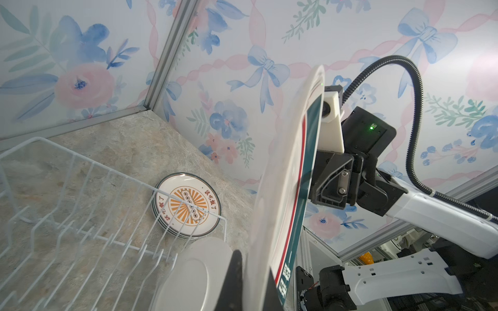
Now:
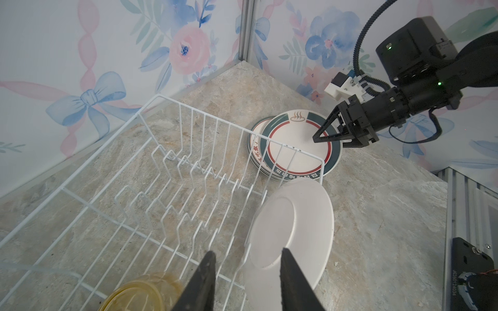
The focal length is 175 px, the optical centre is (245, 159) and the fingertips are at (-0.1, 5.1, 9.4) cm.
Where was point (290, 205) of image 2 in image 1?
[203, 267]
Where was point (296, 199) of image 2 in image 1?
[207, 260]
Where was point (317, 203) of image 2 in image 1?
[226, 263]
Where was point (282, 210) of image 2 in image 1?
[195, 274]
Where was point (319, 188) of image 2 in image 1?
[225, 245]
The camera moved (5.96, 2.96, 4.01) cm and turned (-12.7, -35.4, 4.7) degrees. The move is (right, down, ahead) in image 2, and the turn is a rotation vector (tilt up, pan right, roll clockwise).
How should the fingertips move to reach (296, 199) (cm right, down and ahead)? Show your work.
Same point in image 1: (207, 260)
Lens distortion: small
Without the rotation = (207, 260) rotated by (12.7, 35.4, -4.7) degrees = (325, 216)
Parallax in x = 325 - 296 = 29 px
Pixels from centre = 325 - 245 = 80 px
Depth = (focal length * move right - pixels from centre * move ahead) / parallax = (175 * 5.96 - 80 * 4.01) / 29 = (1043 - 320.8) / 29 = 722.2 / 29 = 24.9 cm
Right of the camera ~ 7.2 cm
Down from the camera ~ 5.3 cm
Offset = (right, down, depth) - fingertips = (7.2, 5.3, 24.9) - (-0.1, 5.1, 9.4) = (7.3, 0.2, 15.5) cm
Would the fingertips close on that exact spot? no
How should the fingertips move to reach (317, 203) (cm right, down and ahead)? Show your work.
Same point in image 1: (226, 263)
Lens distortion: small
Without the rotation = (226, 263) rotated by (12.7, 35.4, -4.7) degrees = (347, 222)
Parallax in x = 347 - 317 = 30 px
Pixels from centre = 347 - 245 = 102 px
Depth = (focal length * move right - pixels from centre * move ahead) / parallax = (175 * 5.96 - 102 * 4.01) / 30 = (1043 - 409.02) / 30 = 633.98 / 30 = 21.1 cm
Right of the camera ~ 8.8 cm
Down from the camera ~ 5.0 cm
Offset = (right, down, depth) - fingertips = (8.8, 5.0, 21.1) - (-0.1, 5.1, 9.4) = (8.9, -0.1, 11.7) cm
Would the fingertips close on that exact spot? no
